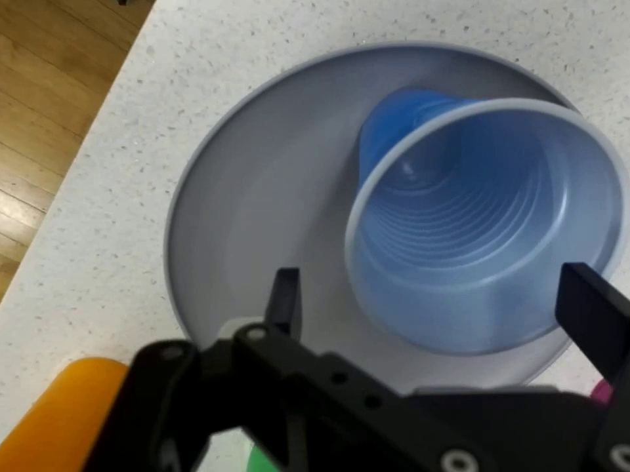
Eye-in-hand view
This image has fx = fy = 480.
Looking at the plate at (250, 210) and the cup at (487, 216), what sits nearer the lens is the cup.
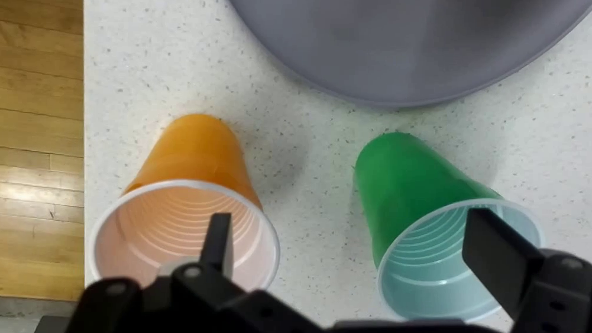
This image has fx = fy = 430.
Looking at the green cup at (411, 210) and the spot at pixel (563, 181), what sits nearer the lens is the green cup at (411, 210).
